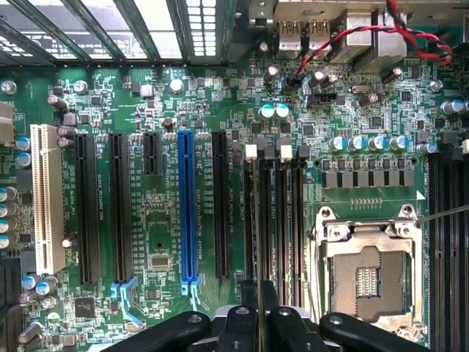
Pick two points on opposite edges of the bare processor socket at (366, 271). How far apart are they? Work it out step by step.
Actual span ≈ 7.5 cm
Edges: (311, 271), (421, 271)
Span in the image = 421 − 311 = 110 px
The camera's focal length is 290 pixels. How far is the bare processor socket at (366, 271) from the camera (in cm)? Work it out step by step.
Distance = focal length × actual span / span in the image = 290 × 7.5 / 110 = 19.8 cm
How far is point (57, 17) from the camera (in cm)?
12.4
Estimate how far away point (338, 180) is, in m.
0.184
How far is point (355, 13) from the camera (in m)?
0.157
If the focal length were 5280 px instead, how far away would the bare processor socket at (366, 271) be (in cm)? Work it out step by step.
Distance = focal length × actual span / span in the image = 5280 × 7.5 / 110 = 360.0 cm
